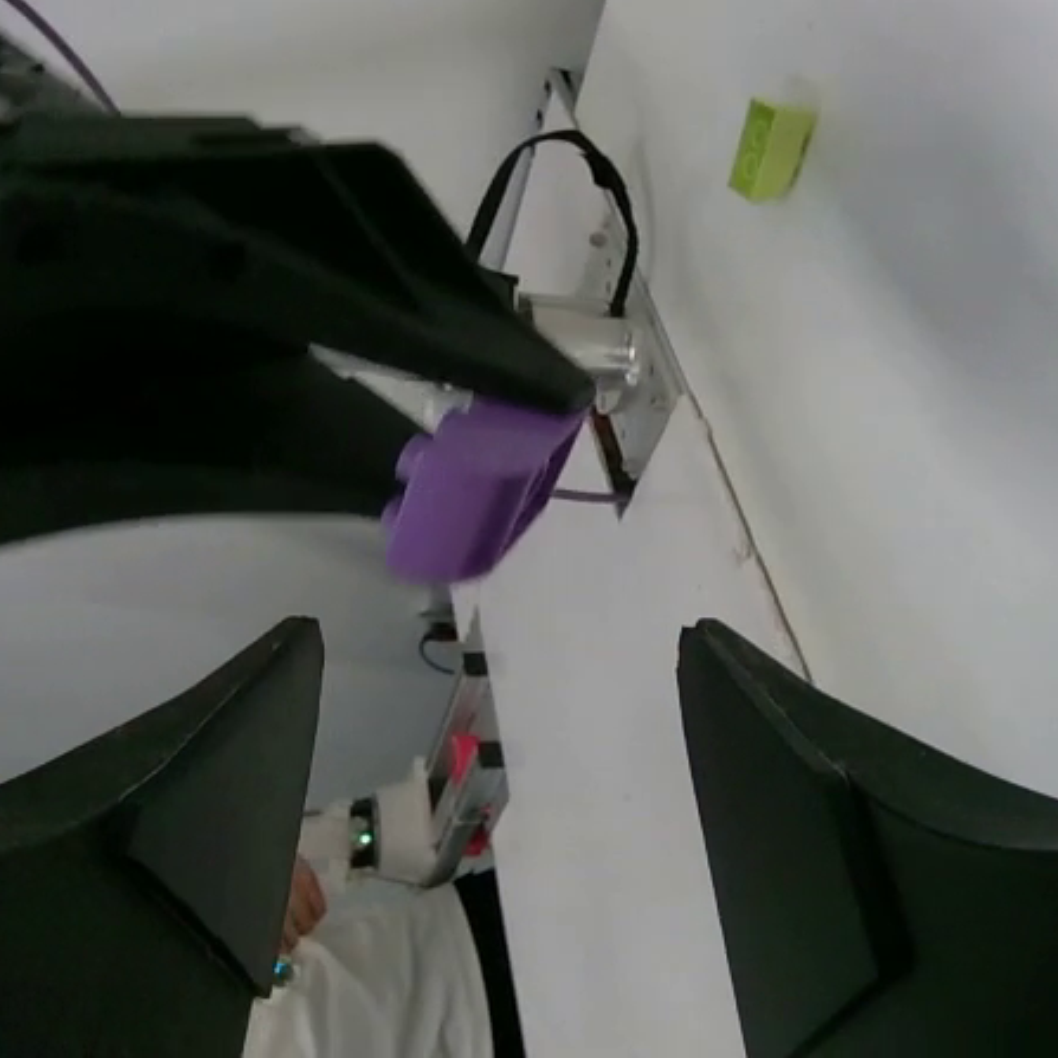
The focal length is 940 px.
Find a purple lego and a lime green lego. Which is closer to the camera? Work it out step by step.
Purple lego: at (481, 479), depth ≈ 18.1 cm
Lime green lego: at (775, 136), depth ≈ 46.3 cm
Depths: 18.1 < 46.3
Answer: purple lego
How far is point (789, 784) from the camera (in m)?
0.09
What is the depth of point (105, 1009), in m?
0.07
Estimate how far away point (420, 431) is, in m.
0.23
